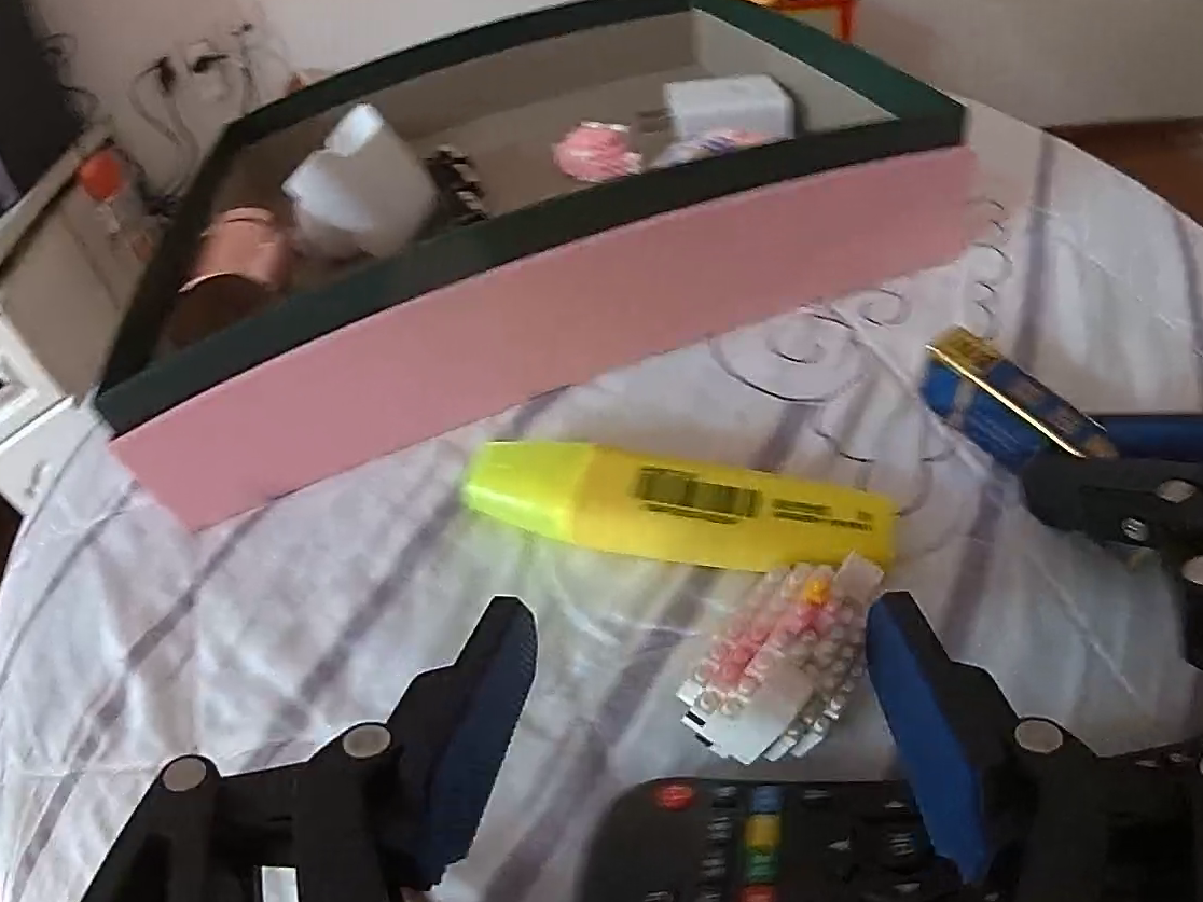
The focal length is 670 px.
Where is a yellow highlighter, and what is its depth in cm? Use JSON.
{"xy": [679, 504], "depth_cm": 14.9}
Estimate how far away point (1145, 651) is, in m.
0.12
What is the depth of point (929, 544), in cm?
15.1
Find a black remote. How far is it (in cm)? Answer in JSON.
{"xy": [819, 871], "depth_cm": 9.0}
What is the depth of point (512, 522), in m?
0.16
